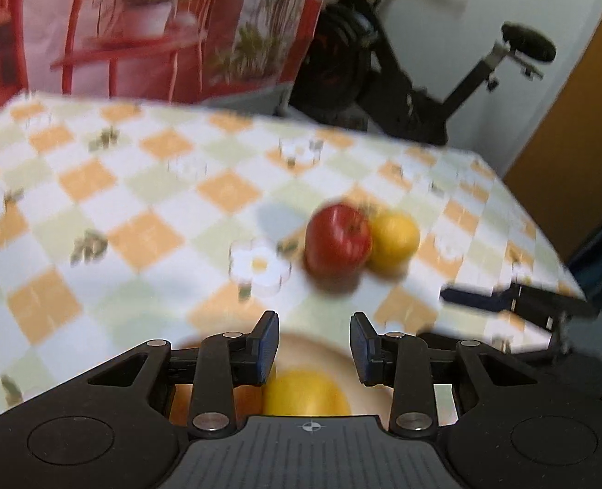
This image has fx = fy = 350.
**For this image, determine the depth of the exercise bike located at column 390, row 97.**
46.5 inches

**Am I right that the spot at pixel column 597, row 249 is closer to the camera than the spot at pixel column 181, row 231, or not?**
no

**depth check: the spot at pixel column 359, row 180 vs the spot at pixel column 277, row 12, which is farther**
the spot at pixel column 277, row 12

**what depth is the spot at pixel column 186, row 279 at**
10.4 inches

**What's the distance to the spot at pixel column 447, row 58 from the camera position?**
46.8 inches

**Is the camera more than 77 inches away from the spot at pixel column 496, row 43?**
no

